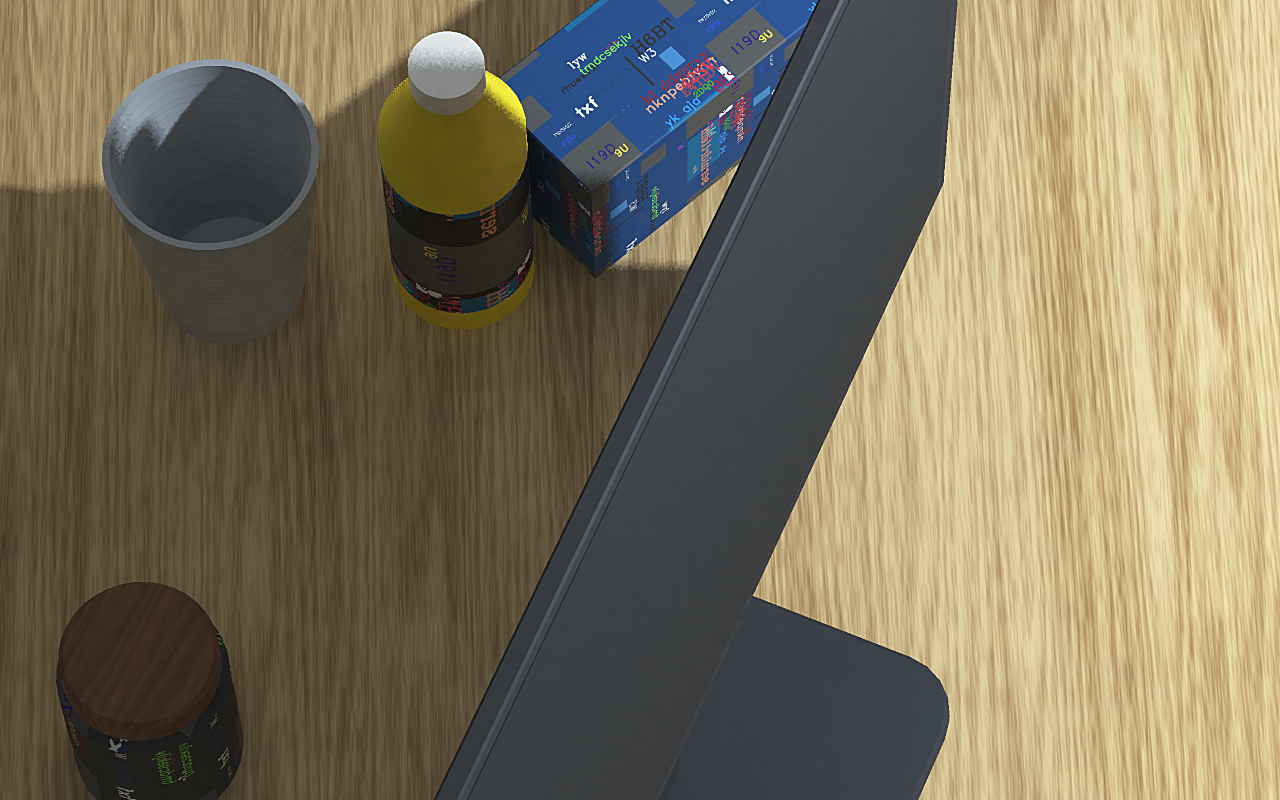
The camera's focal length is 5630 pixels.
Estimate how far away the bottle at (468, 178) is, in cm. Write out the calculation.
True size ≈ 5.8 cm
Opposite edges: (383, 187), (528, 173)
Size in the image = √((528 − 383)² + (187 − 173)²) = 146 px
Depth = focal length × true size / size in the image = 5630 × 5.8 / 146 = 223.7 cm
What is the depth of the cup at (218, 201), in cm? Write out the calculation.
True size ≈ 8.1 cm
Opposite edges: (133, 242), (318, 153)
Size in the image = √((318 − 133)² + (242 − 153)²) = 205 px
Depth = focal length × true size / size in the image = 5630 × 8.1 / 205 = 222.5 cm
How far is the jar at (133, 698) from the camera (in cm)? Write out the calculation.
True size ≈ 6.6 cm
Opposite edges: (63, 712), (232, 679)
Size in the image = √((232 − 63)² + (712 − 679)²) = 172 px
Depth = focal length × true size / size in the image = 5630 × 6.6 / 172 = 216.0 cm
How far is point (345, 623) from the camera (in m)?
2.269
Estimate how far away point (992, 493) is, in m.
2.291
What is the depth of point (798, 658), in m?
2.249
